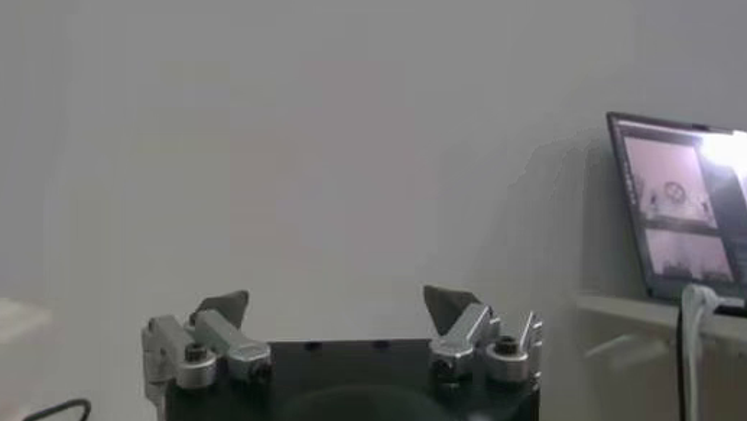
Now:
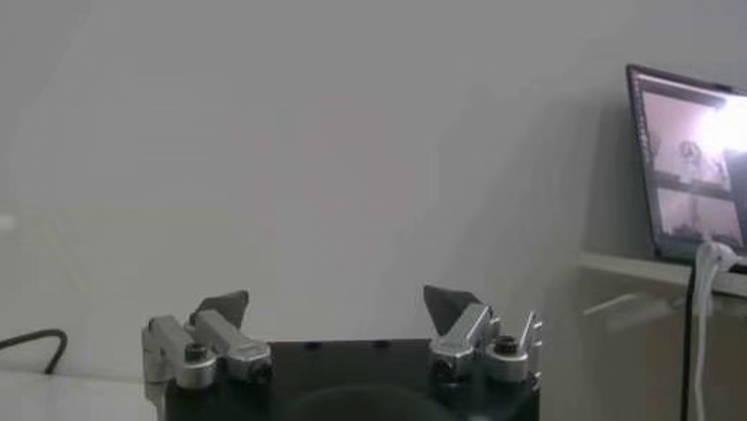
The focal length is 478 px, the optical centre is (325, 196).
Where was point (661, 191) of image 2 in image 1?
[649, 232]
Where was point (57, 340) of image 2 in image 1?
[81, 409]
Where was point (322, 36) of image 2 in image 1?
[319, 104]
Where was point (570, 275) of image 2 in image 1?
[570, 315]
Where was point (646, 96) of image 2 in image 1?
[628, 141]
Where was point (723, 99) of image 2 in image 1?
[701, 138]
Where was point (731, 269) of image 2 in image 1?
[717, 311]
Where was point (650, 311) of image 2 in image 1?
[648, 350]
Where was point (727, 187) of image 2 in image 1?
[713, 223]
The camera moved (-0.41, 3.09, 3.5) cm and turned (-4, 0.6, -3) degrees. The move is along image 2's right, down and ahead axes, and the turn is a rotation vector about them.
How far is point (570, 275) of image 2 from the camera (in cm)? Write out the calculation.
Same point in image 1: (570, 315)
Lens distortion: small
Corrected for the turn = (570, 315) rotated by (4, -0.6, 3) degrees = (554, 292)
Parallax in y = 292 - 275 = 17 px
Pixels from centre = 292 - 196 = 96 px
Depth = (focal length · move down - pixels from centre · move ahead) / parallax = (478 · 3.09 - 96 · 3.5) / 17 = (1477.02 - 336) / 17 = 1141.02 / 17 = 67.1 cm
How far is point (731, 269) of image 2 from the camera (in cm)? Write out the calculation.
Same point in image 1: (717, 311)
Lens distortion: small
Corrected for the turn = (717, 311) rotated by (4, -0.6, 3) degrees = (697, 295)
Parallax in x = 697 - 731 = -34 px
Pixels from centre = 697 - 325 = 372 px
Depth = (focal length · move right - pixels from centre · move ahead) / parallax = (478 · (-0.41) - 372 · 3.5) / (-34) = (-195.98 - 1302) / (-34) = -1497.98 / (-34) = 44.1 cm
